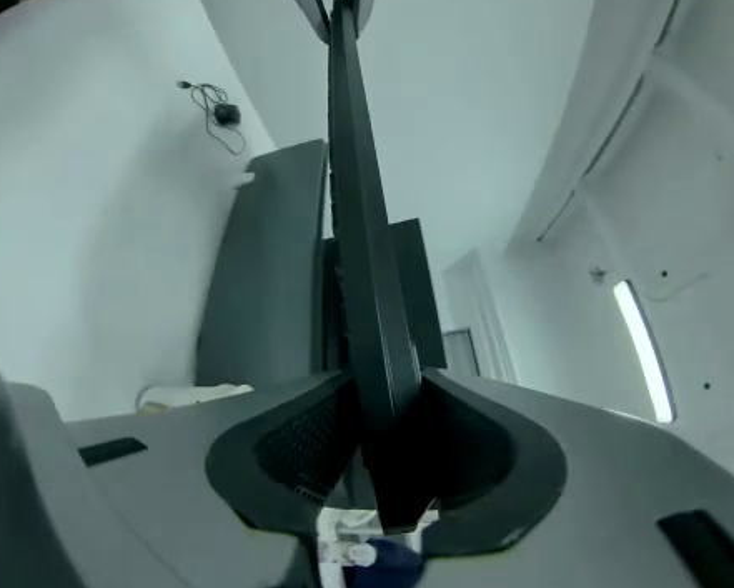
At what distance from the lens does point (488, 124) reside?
1.40 metres

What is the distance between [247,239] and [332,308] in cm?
24.4

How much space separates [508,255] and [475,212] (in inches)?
51.21

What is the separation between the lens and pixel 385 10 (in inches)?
29.39

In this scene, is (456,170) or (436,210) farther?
(436,210)

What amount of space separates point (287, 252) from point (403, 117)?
1414mm

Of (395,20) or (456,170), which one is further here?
(456,170)

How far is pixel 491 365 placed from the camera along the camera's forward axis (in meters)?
2.96

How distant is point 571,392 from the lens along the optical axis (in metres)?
2.46

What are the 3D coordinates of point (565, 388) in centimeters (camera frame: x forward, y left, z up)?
(250.0, -231.6, -125.7)

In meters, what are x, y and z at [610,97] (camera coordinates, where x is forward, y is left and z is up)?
(1.099, -2.003, 1.534)

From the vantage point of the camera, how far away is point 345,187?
0.11 m

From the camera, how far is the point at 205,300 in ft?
1.67

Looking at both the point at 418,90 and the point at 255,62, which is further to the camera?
the point at 418,90

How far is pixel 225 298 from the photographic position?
1.598 ft

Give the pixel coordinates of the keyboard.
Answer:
(360, 249)

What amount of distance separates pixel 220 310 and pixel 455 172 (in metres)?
2.00

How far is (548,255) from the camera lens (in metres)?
3.08
